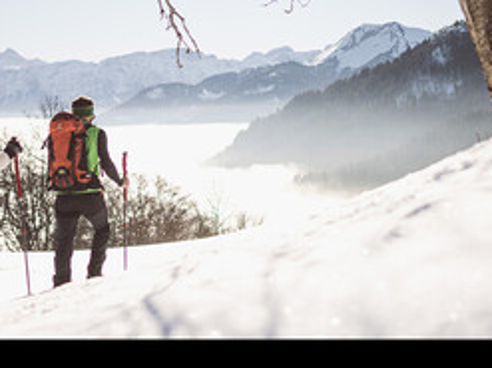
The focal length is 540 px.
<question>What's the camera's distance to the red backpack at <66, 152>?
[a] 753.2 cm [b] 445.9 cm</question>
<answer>b</answer>
